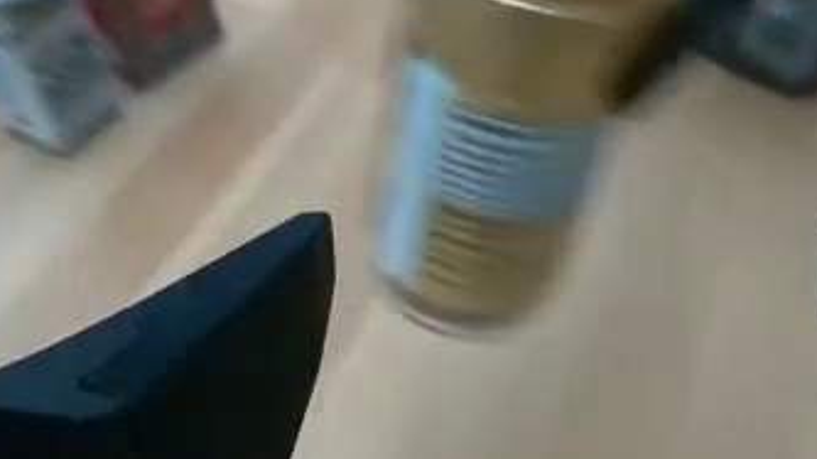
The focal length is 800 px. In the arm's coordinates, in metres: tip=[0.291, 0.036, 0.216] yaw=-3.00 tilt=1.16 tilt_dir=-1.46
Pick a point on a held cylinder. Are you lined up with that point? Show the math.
Held cylinder: at (504, 109)
Spot straight below the gripper: below the image
Offset right in the image: about -0.005 m
Offset up in the image: about 0.055 m
Image right, in the arm's axes = (cos(yaw), sin(yaw)) = (cos(-3.00), sin(-3.00)) = (-0.990, -0.141)
Image up, in the arm's axes = (-sin(yaw), cos(yaw)) = (0.141, -0.990)
Move = offset right * image right + offset up * image up = -0.005 * (-0.990, -0.141) + 0.055 * (0.141, -0.990) = (0.013, -0.054) m
New position = tip + move = (0.291, 0.036) + (0.013, -0.054) = (0.304, -0.018) m
Distance to move = sqrt(0.013^2 + (-0.054)^2) = 0.056 m
Lined up (within 0.02 m)? 0.056 >= 0.02, so no
